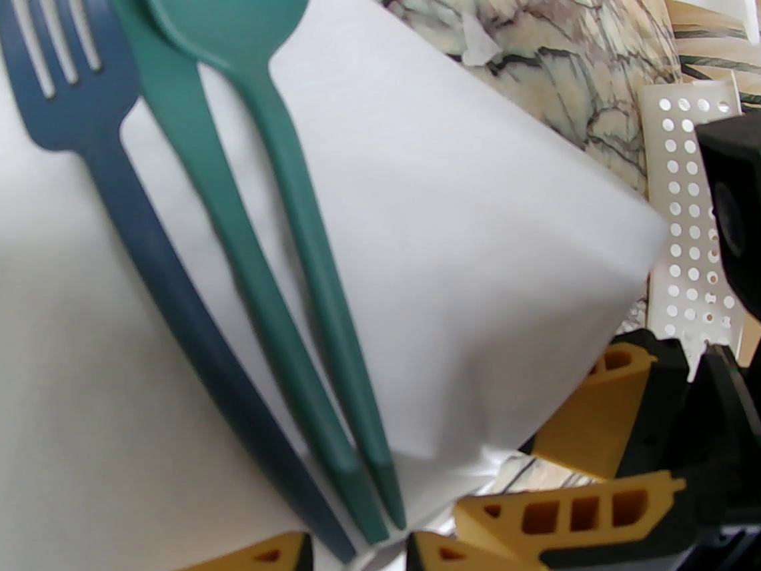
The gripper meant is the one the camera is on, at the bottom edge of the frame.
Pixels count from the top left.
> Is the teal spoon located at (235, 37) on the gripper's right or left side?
Left.
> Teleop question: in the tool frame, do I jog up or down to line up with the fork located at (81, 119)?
Up.
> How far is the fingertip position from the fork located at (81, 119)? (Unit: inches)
3.9 in.
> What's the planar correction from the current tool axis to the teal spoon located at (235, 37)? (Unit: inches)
0.7 in left, then 4.0 in up.
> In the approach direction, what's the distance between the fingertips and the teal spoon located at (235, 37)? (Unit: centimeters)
2.8 cm.
